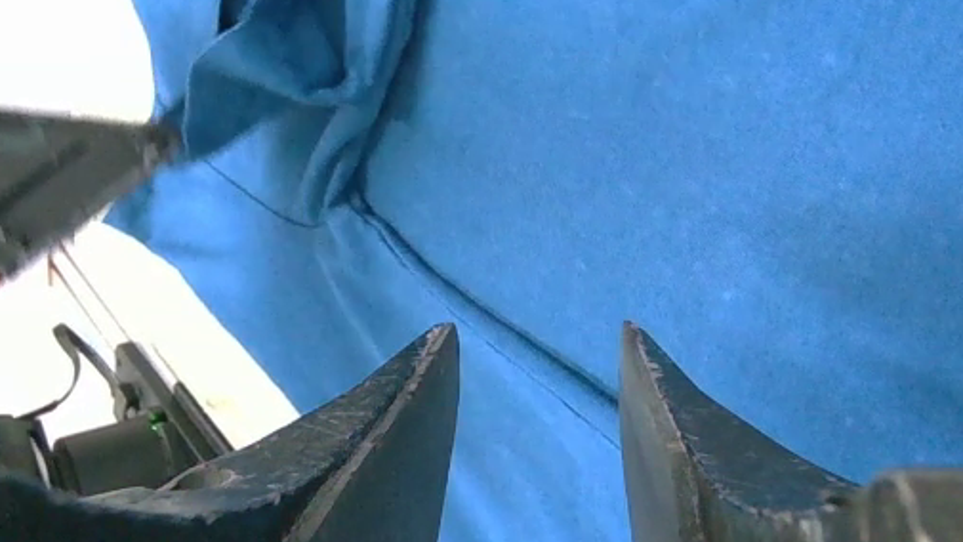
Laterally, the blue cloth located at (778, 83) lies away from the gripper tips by six centimetres to the right.
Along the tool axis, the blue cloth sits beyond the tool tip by seven centimetres.
